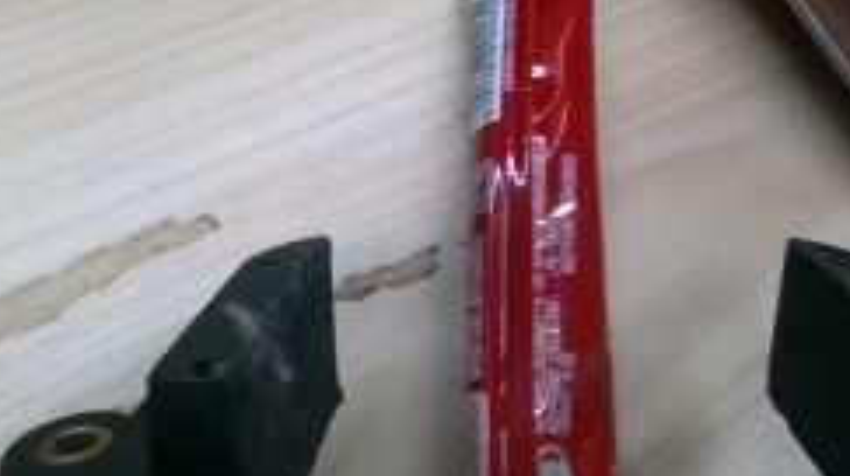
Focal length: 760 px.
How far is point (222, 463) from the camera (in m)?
0.067
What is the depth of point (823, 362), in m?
0.086
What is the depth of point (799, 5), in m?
0.129
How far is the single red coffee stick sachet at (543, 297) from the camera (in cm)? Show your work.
True size ≈ 2.0 cm
Edges: (471, 302), (607, 294)
Apparent size = √((607 − 471)² + (302 − 294)²) = 136 px
Depth = focal length × true size ÷ apparent size = 760 × 2.0 ÷ 136 = 11.2 cm
